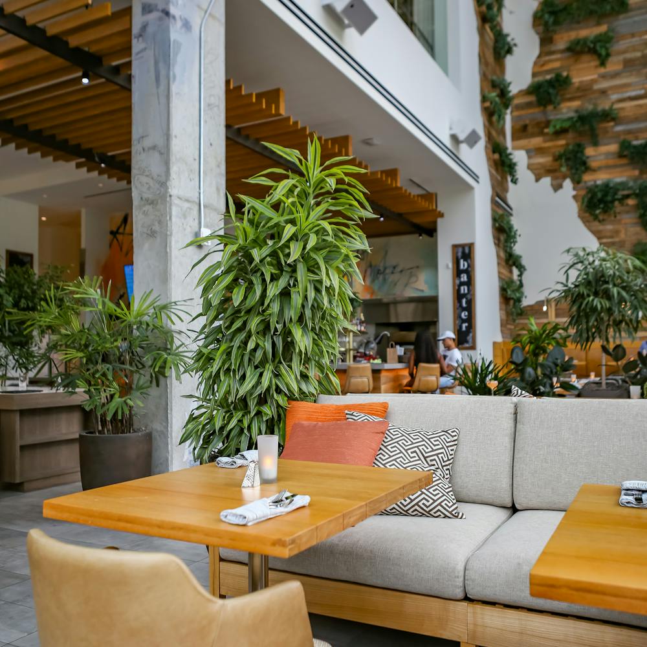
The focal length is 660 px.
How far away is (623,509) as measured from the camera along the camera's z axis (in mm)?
1547

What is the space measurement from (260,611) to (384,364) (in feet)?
24.3

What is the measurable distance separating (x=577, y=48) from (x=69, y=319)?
11434 millimetres

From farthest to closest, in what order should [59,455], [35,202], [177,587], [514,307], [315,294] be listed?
1. [514,307]
2. [35,202]
3. [59,455]
4. [315,294]
5. [177,587]

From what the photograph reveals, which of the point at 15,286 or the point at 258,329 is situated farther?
the point at 15,286

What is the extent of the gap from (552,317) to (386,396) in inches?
387

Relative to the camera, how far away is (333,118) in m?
7.82

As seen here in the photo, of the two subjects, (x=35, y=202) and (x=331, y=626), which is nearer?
(x=331, y=626)

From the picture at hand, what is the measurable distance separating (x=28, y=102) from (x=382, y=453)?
5.59 m

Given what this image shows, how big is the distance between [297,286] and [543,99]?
36.2 ft

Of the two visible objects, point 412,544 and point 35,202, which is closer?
point 412,544

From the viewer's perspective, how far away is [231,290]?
3.24 meters

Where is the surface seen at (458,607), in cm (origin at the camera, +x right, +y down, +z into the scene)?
(41, 86, 202)

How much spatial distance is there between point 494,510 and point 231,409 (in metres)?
1.31

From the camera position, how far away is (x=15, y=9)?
4688 mm

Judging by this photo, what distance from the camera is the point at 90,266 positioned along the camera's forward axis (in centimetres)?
1074

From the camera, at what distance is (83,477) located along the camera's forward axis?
3777 millimetres

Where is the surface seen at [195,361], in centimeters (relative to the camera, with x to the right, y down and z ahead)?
(-64, 19, 331)

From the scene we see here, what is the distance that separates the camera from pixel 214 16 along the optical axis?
4578 mm

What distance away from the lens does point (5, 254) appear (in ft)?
31.3

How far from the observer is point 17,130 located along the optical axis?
23.4 ft

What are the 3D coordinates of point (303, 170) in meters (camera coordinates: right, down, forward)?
(-0.10, -0.73, 3.18)

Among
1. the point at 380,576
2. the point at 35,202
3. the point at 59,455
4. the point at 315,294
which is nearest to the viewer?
the point at 380,576
